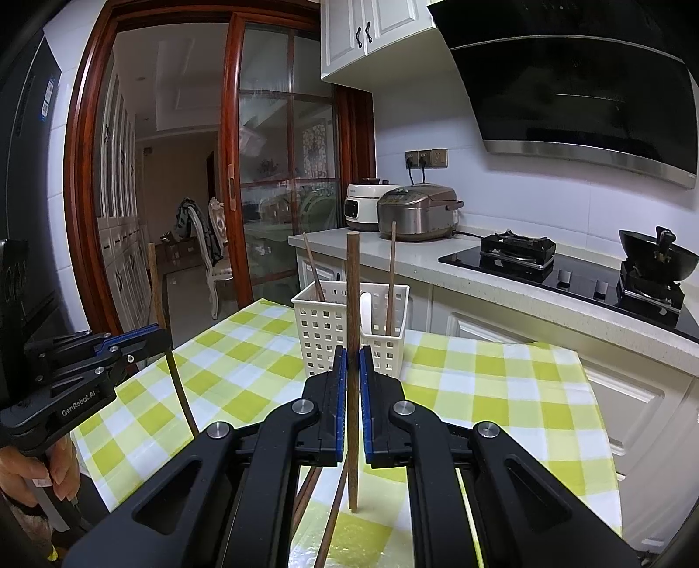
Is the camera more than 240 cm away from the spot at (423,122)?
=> no
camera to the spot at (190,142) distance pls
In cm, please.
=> Around 414.0 cm.
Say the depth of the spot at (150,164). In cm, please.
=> 370.7 cm, roughly.
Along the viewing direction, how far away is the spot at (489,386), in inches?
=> It's roughly 14.6 in from the lens.
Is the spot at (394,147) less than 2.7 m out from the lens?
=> yes
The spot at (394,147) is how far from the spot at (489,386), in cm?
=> roughly 134.0 cm
